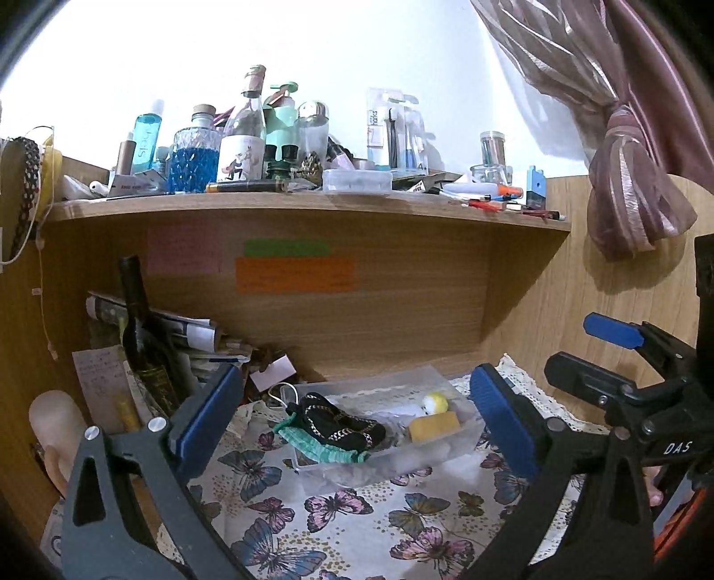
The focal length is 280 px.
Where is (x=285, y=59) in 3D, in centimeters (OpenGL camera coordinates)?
(-13.9, 45.4, -38.5)

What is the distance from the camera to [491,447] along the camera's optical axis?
342 mm

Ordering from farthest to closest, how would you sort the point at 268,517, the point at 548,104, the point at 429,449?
the point at 548,104 → the point at 429,449 → the point at 268,517

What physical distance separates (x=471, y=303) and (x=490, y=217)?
1.066ft

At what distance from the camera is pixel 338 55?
40.9cm

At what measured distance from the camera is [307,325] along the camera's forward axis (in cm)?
49.4

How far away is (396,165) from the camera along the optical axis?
43.4 centimetres

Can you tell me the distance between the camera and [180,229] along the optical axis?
1.285 ft

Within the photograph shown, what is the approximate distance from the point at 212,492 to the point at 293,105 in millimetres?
548

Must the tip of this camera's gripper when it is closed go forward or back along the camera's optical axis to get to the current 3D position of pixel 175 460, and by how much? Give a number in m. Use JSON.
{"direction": "back", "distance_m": 0.076}

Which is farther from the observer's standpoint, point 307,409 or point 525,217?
point 525,217

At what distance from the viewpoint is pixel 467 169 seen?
535 millimetres

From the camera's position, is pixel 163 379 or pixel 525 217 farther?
pixel 525 217

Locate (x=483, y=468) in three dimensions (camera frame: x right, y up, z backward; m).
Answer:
(0.183, -0.257, -0.300)

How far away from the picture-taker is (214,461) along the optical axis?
11.13 inches

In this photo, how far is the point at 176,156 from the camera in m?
0.223

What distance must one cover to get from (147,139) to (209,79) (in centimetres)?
22.2

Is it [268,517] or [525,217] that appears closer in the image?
[268,517]

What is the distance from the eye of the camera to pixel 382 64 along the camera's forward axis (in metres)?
0.435

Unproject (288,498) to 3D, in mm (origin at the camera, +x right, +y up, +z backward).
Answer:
(-83, -254, -253)

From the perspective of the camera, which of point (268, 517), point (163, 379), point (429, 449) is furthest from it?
point (429, 449)

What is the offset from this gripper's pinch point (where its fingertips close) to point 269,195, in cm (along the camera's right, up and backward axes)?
(-7.9, 12.0, -9.9)

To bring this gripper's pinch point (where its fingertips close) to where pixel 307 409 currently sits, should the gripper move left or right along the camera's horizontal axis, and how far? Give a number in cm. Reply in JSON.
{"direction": "left", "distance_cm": 5.2}

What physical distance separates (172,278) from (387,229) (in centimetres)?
40.2

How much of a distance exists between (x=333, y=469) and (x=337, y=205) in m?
0.276

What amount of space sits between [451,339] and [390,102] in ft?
1.666

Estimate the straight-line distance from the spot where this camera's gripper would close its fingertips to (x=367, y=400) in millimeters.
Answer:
381
